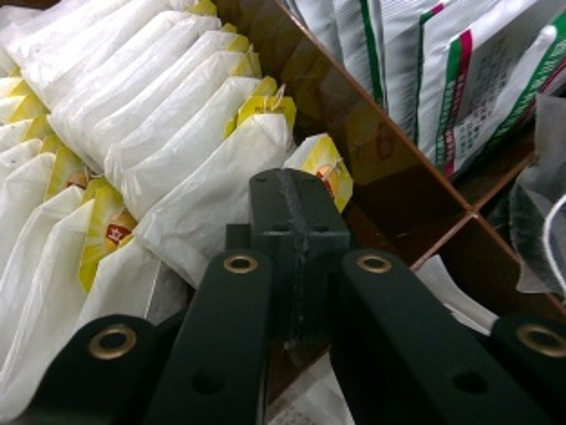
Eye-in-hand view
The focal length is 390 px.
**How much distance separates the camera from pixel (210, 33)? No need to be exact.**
about 12 centimeters

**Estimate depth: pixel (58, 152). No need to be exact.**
about 11 centimeters

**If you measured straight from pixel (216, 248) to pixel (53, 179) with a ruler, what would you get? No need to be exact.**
about 5 centimeters

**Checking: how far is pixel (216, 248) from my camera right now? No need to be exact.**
about 12 centimeters

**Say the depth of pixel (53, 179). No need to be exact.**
about 10 centimeters

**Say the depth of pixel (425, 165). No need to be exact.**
about 10 centimeters

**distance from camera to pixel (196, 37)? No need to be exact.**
about 11 centimeters

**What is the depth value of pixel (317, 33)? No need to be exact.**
about 11 centimeters

